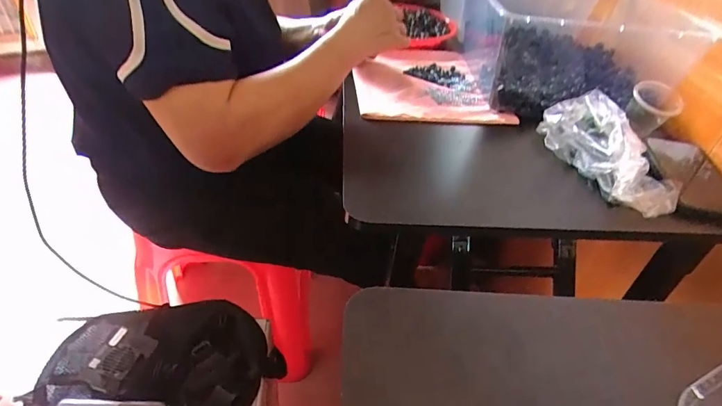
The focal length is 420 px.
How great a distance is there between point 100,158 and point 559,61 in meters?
0.79

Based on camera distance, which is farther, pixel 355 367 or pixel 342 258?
pixel 342 258

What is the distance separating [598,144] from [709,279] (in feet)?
0.74

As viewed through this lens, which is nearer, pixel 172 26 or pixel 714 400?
pixel 714 400

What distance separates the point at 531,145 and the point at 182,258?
0.70m

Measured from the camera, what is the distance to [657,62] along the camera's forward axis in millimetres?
750

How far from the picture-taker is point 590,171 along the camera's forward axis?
1.682 ft

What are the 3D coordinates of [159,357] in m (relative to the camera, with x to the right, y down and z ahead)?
(-0.267, 0.205, 0.562)

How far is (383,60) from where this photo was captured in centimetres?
77.9

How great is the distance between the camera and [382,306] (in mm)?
365

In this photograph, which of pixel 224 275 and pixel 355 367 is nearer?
pixel 355 367

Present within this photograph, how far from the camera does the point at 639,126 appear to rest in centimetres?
63.9

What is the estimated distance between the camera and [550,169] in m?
0.60

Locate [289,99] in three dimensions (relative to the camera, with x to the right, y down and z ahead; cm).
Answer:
(-8.2, -11.9, 49.1)

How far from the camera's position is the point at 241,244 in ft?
2.45

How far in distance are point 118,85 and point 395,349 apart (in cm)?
46.0

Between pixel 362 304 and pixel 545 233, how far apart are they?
0.776 ft

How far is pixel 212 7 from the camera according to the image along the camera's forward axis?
0.49 meters

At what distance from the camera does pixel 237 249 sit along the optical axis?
758 millimetres

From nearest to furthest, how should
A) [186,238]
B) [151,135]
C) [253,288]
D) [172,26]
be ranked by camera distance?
[172,26]
[151,135]
[186,238]
[253,288]

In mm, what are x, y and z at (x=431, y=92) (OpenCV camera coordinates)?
(112, -174, 672)

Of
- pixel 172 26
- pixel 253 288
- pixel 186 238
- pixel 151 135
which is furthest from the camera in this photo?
pixel 253 288

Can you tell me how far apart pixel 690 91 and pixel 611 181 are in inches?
9.88
